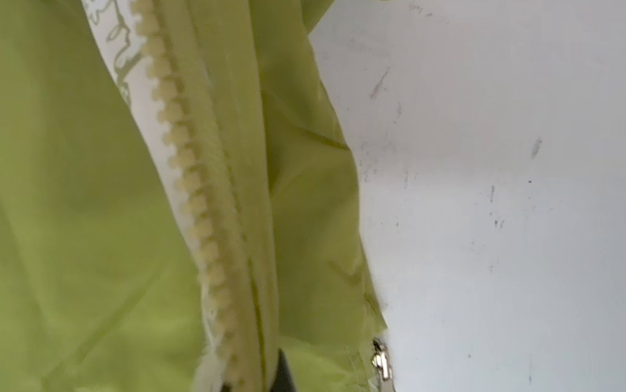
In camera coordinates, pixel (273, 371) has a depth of 3.3 inches.
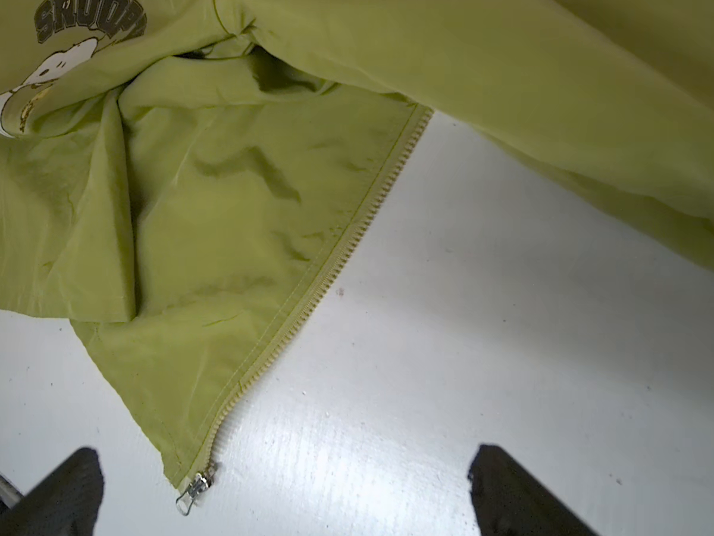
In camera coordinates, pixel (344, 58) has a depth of 8.0 inches.
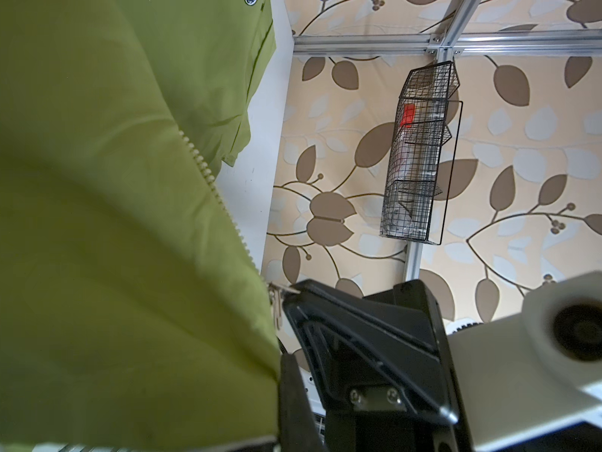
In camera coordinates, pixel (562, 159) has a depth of 27.0 inches.
